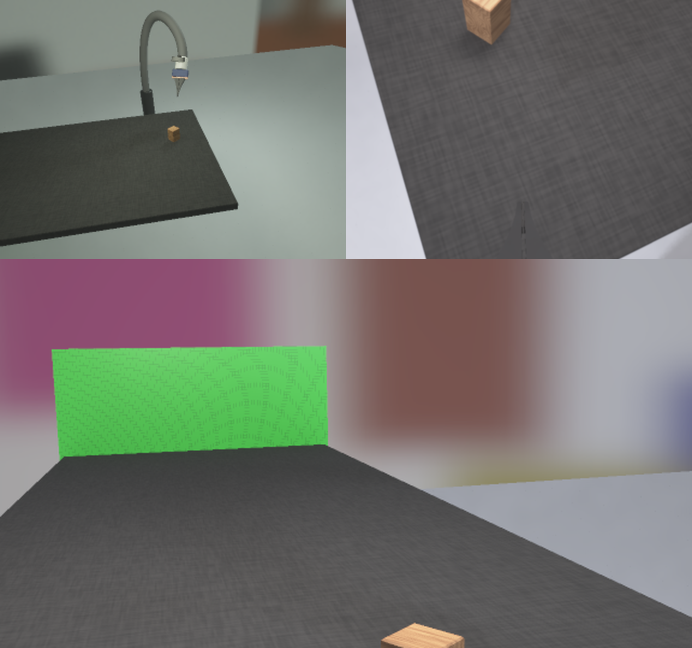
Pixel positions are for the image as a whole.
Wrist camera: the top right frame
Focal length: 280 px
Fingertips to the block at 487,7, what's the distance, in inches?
9
